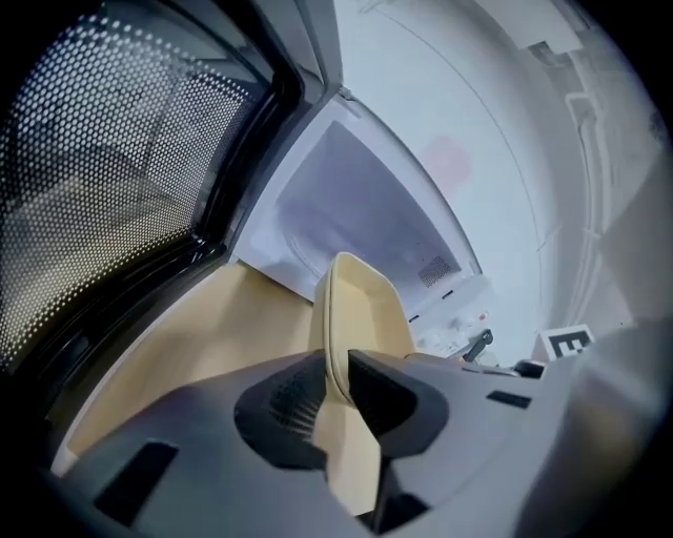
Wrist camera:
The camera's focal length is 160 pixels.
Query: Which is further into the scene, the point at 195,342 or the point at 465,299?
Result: The point at 465,299
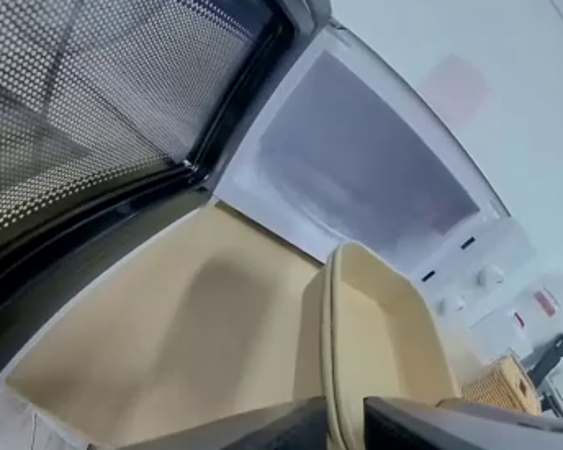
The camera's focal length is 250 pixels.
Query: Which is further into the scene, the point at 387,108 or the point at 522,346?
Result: The point at 522,346
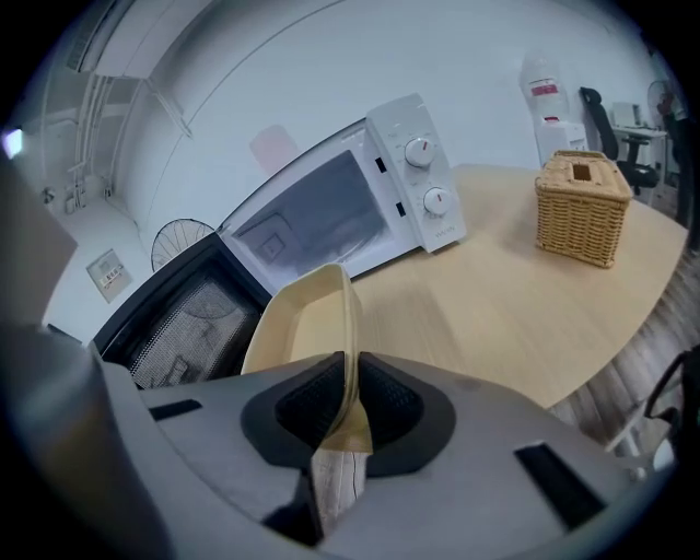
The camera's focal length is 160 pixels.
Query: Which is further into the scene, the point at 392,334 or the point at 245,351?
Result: The point at 245,351
